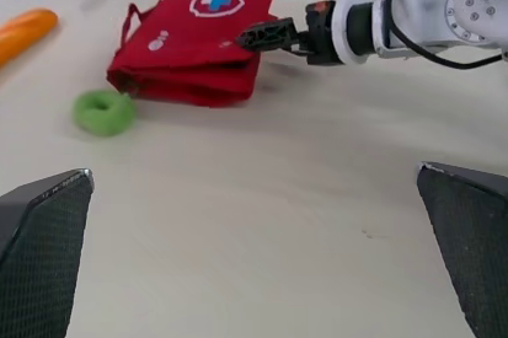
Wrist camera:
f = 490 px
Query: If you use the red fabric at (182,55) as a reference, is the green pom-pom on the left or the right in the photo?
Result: left
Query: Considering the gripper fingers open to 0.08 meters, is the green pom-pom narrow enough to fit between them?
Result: yep
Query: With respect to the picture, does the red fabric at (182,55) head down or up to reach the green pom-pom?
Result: down
